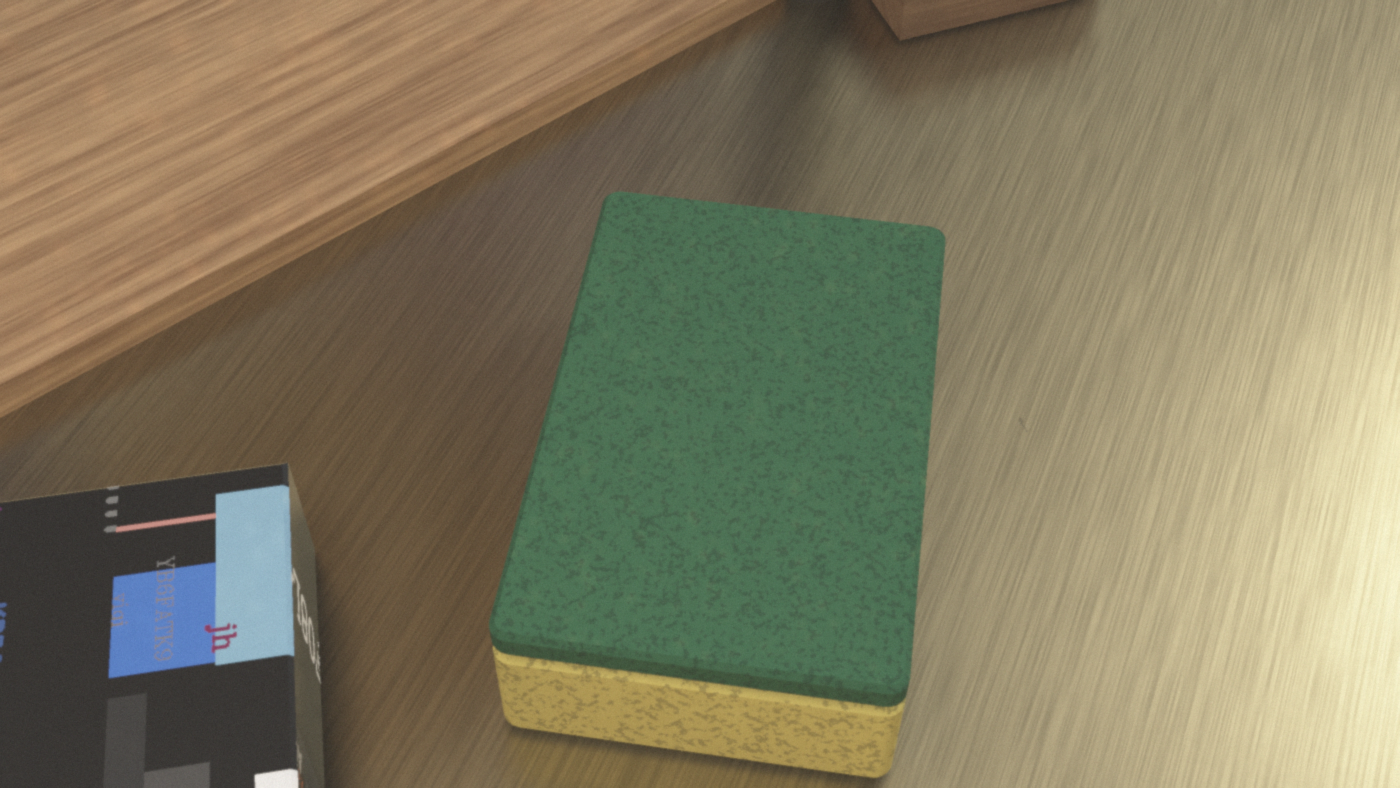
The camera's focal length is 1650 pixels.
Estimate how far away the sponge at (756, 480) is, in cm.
27.0
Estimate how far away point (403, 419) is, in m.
0.318
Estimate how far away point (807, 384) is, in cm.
28.4
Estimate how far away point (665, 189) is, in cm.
35.9
